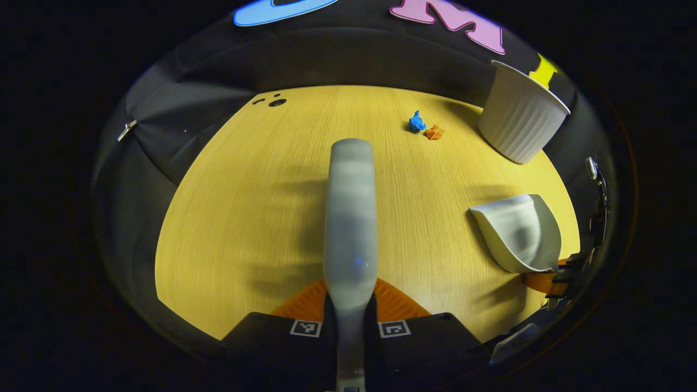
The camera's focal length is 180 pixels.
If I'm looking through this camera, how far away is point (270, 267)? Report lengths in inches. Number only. 7.3
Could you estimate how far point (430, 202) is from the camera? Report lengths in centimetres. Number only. 23.3
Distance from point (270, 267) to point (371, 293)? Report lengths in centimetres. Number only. 14.2
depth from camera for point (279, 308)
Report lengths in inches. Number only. 3.2
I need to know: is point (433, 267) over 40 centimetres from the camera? No.
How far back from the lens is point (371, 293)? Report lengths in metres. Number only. 0.099
